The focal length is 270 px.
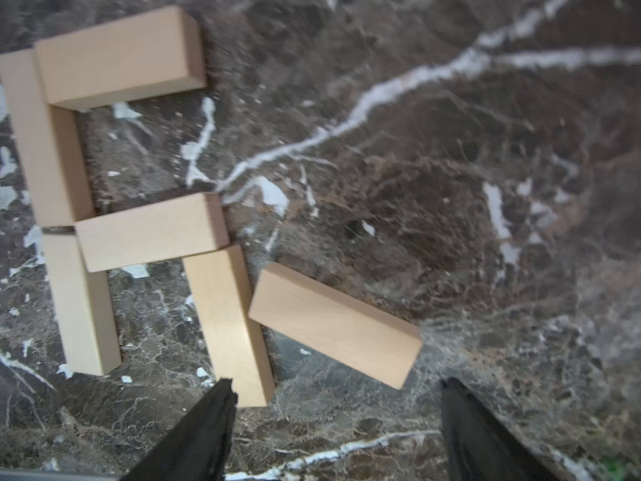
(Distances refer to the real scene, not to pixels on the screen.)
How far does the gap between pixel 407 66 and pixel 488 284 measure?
105 millimetres

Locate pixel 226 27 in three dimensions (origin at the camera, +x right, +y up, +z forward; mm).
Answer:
(-47, 100, 139)

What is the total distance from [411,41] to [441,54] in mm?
15

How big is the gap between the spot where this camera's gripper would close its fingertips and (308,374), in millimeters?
78

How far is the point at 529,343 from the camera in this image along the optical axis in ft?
0.429

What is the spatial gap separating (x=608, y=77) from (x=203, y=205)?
19.0 cm

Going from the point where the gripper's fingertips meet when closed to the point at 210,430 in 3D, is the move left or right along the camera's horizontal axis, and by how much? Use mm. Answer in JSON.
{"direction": "left", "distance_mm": 38}

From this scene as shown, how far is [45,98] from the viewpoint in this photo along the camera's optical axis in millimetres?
156

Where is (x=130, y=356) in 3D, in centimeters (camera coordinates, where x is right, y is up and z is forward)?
(-13.4, -7.7, 20.0)

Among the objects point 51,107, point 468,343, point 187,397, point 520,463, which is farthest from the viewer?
point 187,397

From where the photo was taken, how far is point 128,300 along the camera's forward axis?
7.49 inches

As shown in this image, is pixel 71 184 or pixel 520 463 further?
pixel 71 184

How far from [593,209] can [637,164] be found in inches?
0.89

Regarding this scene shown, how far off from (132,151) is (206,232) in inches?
2.75

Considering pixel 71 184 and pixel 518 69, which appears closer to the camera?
pixel 518 69

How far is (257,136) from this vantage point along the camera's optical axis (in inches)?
5.74

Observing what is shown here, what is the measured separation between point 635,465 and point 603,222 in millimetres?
123

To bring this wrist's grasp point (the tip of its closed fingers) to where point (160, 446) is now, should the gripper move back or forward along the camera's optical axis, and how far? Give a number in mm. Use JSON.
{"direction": "back", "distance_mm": 27}

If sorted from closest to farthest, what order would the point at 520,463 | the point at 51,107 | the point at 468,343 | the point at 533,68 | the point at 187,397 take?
the point at 520,463 < the point at 533,68 < the point at 468,343 < the point at 51,107 < the point at 187,397

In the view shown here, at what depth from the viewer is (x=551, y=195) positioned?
117 millimetres

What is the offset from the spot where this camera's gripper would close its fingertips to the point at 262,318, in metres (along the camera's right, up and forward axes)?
(-0.038, 0.011, 0.055)

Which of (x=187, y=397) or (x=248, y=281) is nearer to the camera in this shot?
(x=248, y=281)

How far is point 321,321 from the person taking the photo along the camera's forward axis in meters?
0.142

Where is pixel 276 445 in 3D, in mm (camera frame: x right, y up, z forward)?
(-29, -129, 183)

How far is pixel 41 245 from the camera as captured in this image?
0.657 ft

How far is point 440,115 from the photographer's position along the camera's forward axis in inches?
4.80

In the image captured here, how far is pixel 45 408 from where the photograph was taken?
9.20 inches
